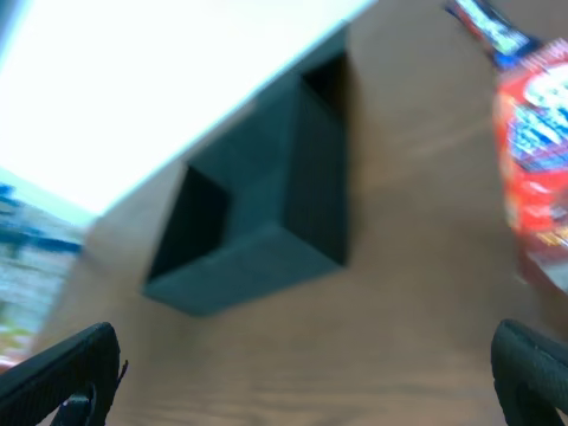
<question>Which one is less deep in the scene, the spot at (330, 72) or the spot at (234, 343)?</question>
<answer>spot at (234, 343)</answer>
<question>Judge whether the spot at (412, 50) lies more than 66 cm away from the camera. Reply YES or NO.</question>
<answer>NO.</answer>
<question>nearer the camera? the spot at (324, 299) or the spot at (122, 165)</question>
<answer>spot at (324, 299)</answer>
<question>Where along the depth axis is the spot at (534, 268), counting from the camera in centimetres? Roughly is fine.</question>
<answer>18</answer>
<question>If I'm looking through this camera, how far away is the spot at (557, 243) in centimetres? Roughly is fine.</question>
<answer>17</answer>
